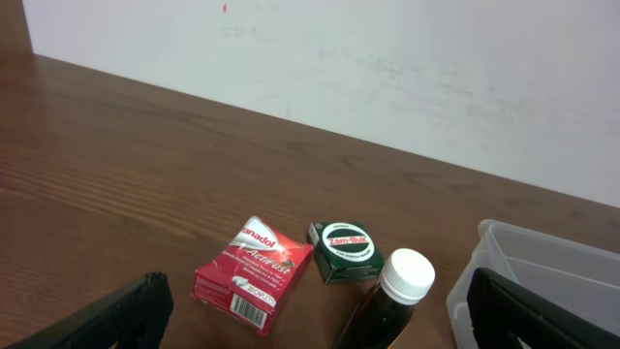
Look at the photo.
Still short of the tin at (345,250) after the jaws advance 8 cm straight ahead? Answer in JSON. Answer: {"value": true}
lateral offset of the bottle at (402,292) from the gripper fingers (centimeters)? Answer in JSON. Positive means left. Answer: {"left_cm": -5.5}
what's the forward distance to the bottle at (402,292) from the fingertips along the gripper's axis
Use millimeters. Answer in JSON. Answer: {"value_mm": 69}
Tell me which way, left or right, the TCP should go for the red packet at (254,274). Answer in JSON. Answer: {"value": "left"}
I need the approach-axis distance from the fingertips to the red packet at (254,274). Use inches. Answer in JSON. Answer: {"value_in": 4.9}
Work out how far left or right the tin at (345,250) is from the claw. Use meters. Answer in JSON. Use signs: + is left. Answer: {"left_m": -0.034}
